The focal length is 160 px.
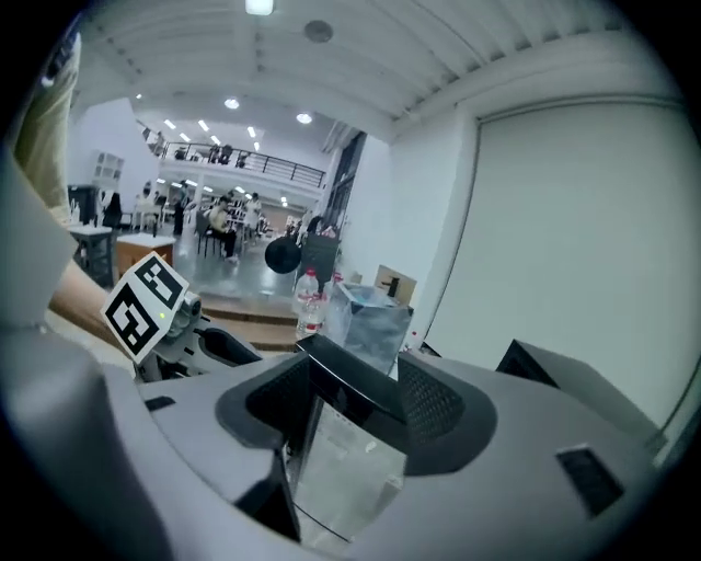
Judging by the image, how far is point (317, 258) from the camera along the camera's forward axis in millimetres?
2366

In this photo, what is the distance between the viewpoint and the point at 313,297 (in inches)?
61.74

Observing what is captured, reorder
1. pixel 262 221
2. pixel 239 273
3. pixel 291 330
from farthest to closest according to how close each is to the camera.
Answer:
pixel 262 221 → pixel 239 273 → pixel 291 330

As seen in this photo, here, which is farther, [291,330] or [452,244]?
[291,330]

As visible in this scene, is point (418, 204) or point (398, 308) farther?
point (418, 204)

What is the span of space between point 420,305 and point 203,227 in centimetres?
374.6

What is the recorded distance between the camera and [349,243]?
2.838 m

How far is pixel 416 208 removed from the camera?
1413mm

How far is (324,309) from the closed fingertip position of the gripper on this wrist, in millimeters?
1540

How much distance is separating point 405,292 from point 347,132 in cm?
587.8

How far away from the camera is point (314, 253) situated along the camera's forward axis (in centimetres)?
234.2

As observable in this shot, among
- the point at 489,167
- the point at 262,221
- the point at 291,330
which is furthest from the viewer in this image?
the point at 262,221

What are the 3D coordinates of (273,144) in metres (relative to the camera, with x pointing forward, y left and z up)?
(5.363, 3.256, 5.307)

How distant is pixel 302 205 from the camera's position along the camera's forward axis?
21.445 feet

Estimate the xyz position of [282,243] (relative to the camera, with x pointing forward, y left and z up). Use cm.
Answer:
(221.2, 99.9, 42.4)

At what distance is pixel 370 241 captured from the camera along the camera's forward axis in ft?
7.050

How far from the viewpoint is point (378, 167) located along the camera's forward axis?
7.447ft

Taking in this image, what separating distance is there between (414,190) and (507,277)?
1127 mm

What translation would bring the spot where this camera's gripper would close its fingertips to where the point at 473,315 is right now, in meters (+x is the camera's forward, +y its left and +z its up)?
(0.894, -0.858, -0.238)

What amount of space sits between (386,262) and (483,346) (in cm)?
117.8

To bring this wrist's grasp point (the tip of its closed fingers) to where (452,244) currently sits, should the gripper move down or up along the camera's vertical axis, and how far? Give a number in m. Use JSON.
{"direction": "up", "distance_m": 0.283}

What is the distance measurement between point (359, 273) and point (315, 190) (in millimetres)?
5692

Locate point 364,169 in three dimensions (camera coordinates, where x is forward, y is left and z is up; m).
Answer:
(2.812, -0.211, 1.965)

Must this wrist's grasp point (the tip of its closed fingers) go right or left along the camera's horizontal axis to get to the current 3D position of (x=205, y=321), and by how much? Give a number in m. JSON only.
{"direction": "left", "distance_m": 0.198}

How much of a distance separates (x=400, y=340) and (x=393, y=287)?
0.447m

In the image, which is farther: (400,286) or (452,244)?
(400,286)

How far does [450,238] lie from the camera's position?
3.834 ft
